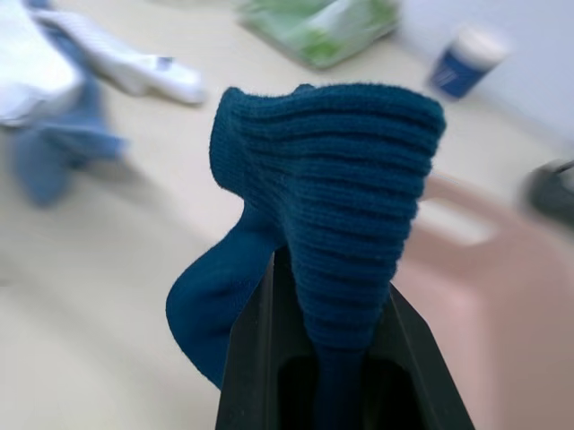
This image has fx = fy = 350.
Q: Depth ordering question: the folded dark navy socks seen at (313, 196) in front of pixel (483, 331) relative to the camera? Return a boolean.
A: True
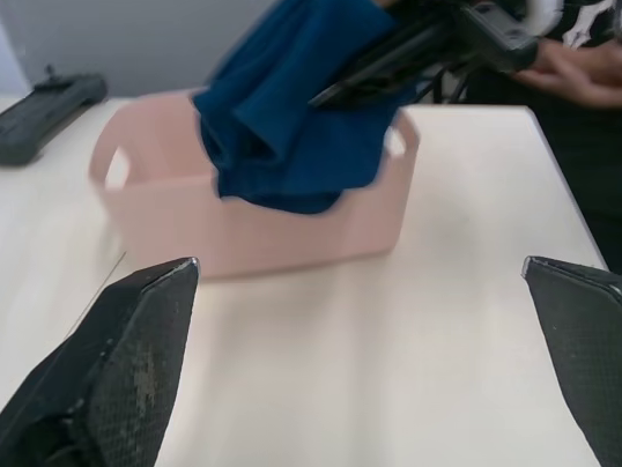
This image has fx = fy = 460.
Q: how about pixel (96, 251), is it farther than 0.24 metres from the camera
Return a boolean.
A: True
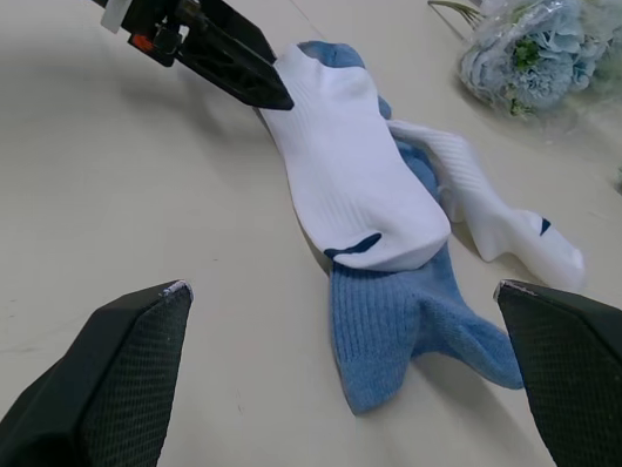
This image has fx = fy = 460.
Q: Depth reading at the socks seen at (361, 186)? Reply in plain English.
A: I'd say 0.280 metres.
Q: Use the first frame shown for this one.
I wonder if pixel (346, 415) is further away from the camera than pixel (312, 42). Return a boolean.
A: False
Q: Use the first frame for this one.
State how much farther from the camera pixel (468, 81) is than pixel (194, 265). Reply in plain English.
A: by 0.372 metres
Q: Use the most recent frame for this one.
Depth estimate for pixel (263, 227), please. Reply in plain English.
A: Roughly 0.257 metres from the viewpoint.
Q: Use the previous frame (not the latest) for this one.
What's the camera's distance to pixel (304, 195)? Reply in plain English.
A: Pixel (304, 195) sits about 0.247 metres away.
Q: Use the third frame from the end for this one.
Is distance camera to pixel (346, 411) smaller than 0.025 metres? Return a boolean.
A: False
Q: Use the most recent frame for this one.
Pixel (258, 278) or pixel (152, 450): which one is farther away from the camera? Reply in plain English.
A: My answer is pixel (258, 278).
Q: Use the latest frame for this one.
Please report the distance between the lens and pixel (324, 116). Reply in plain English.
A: Roughly 0.325 metres.
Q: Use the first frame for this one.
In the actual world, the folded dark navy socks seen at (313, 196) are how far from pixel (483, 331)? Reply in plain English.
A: Around 0.302 metres, point to point.
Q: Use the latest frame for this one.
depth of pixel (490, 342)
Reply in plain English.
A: I'd estimate 0.184 metres.
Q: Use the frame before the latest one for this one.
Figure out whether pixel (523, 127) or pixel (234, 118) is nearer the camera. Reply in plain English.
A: Pixel (234, 118) is in front.
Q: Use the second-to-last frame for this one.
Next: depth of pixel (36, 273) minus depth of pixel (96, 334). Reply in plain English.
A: Around 0.321 metres, I think.
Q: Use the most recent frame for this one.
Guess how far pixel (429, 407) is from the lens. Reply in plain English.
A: Somewhere near 0.207 metres.
